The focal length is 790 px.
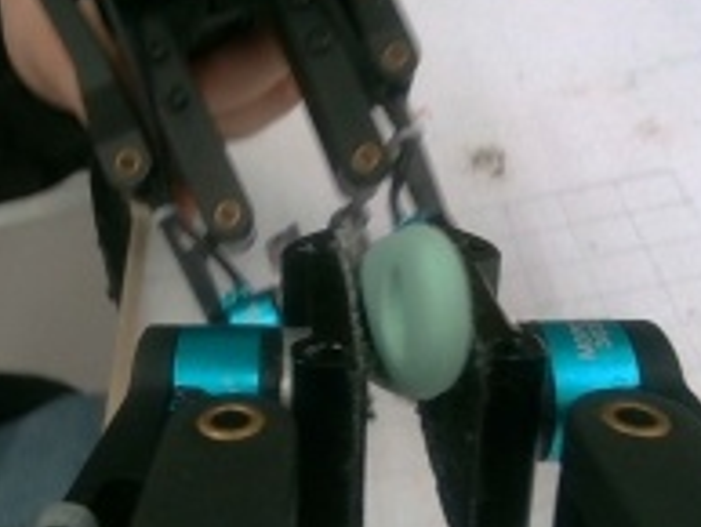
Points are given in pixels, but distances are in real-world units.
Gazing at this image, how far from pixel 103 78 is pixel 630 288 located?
21.9cm

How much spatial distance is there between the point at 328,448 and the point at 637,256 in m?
0.262

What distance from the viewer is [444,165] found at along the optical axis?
1.231 feet

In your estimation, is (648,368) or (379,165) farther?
(379,165)

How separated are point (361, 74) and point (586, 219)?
0.189 metres

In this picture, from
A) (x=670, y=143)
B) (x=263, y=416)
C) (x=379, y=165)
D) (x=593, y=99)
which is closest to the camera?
(x=263, y=416)

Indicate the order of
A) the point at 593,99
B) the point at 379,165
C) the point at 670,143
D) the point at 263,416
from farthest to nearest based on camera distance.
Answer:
the point at 593,99
the point at 670,143
the point at 379,165
the point at 263,416

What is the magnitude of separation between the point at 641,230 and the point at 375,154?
0.193 meters

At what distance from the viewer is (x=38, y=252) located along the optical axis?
1.420 m

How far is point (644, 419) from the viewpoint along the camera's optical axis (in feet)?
0.238

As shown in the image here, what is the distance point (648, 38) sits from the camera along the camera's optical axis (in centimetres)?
40.6

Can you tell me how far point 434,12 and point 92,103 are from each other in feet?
1.115

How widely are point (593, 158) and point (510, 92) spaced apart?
64mm

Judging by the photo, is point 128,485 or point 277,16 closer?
point 128,485

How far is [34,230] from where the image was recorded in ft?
4.819

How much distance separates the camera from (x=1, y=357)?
1.273 metres

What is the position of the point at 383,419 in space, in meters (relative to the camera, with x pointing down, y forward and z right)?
(0.057, 0.290, 0.012)

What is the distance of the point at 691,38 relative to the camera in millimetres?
398

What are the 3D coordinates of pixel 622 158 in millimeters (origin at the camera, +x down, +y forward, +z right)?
(-46, 354, 119)

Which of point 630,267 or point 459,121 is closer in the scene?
point 630,267

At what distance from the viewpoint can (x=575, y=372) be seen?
82 mm

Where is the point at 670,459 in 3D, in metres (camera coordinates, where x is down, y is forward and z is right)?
(0.016, 0.066, 0.026)

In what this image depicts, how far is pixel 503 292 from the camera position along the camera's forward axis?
0.318 m
